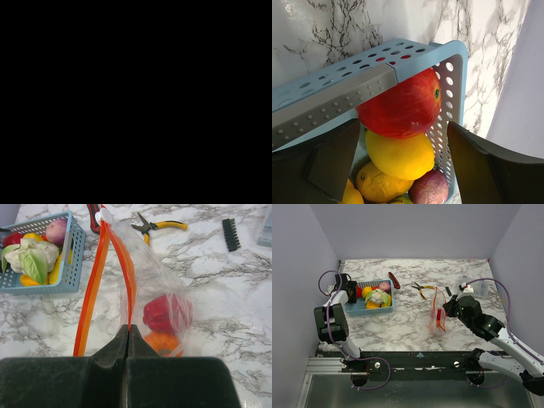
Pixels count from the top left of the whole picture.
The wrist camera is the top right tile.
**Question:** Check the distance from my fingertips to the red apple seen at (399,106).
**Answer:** 3.0 cm

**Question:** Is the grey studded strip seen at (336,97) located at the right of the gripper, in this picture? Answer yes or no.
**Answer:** no

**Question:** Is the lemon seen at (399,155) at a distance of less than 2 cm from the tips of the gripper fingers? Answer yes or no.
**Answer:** no

